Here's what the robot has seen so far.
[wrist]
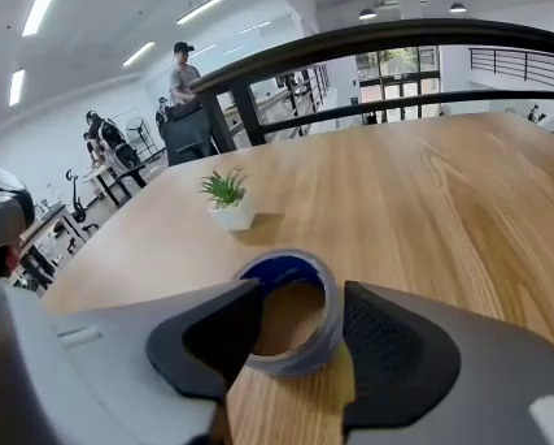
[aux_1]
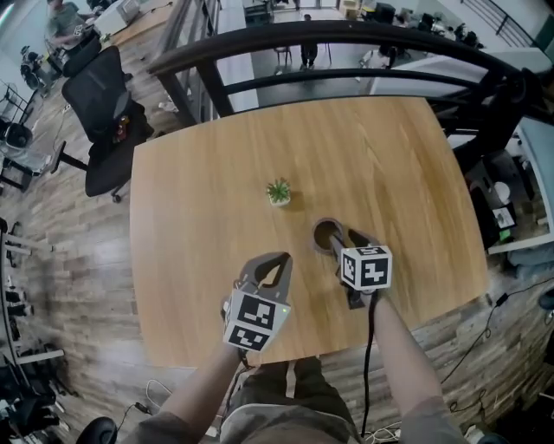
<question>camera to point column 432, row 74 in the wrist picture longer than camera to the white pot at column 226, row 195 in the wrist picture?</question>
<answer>Yes.</answer>
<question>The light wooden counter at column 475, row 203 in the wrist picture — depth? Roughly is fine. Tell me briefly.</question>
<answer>Estimated at 178 mm.</answer>
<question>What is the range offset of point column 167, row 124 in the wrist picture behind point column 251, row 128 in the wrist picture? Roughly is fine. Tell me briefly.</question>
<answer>By about 876 mm.</answer>
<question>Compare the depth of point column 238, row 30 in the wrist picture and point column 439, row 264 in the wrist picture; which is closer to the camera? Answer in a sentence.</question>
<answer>That's point column 439, row 264 in the wrist picture.</answer>
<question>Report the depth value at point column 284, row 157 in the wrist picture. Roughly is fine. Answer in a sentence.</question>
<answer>That's 461 mm.</answer>
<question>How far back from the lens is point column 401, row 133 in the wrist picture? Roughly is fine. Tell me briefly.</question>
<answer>371 mm, roughly.</answer>
